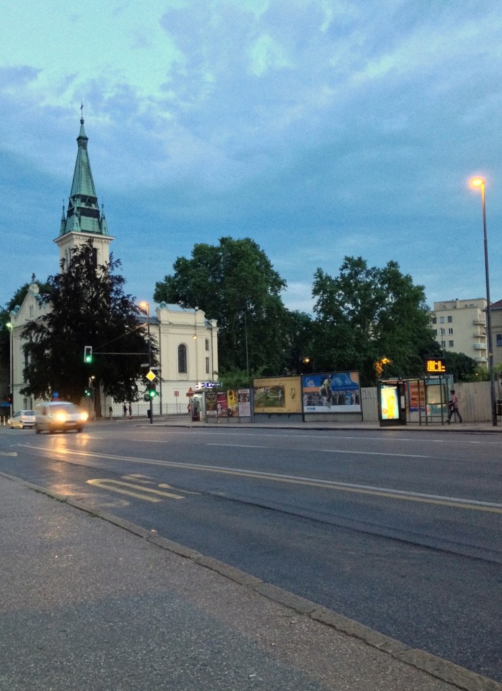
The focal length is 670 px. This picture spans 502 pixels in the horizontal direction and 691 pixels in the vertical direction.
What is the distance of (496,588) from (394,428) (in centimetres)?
2397

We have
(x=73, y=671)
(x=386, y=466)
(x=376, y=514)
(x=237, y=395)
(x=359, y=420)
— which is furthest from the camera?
(x=237, y=395)

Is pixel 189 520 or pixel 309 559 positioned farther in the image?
pixel 189 520

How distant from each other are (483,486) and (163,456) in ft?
31.6

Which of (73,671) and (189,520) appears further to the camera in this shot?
(189,520)

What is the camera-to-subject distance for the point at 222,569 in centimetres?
567

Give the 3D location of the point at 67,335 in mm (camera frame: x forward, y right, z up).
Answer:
(61156, -16726, 893)

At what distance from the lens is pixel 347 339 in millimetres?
71500

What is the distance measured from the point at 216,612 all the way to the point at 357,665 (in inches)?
49.1

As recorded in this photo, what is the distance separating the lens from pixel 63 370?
199 ft

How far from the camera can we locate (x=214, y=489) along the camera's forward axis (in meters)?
10.9

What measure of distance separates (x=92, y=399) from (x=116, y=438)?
4328 centimetres

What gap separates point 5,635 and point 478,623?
305cm

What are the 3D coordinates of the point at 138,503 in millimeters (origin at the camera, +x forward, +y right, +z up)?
(9875, -1656, -2323)

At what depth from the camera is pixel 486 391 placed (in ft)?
107

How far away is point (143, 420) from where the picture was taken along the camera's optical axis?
64500mm

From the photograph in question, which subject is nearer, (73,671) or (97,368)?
(73,671)

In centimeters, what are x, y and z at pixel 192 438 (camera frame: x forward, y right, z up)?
(2619, -228, -363)

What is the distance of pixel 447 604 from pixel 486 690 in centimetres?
143

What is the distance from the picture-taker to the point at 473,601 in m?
4.77

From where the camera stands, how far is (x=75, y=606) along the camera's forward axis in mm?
4848

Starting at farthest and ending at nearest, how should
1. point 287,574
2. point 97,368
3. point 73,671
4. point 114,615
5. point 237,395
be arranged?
point 97,368, point 237,395, point 287,574, point 114,615, point 73,671

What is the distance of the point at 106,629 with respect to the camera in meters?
4.32
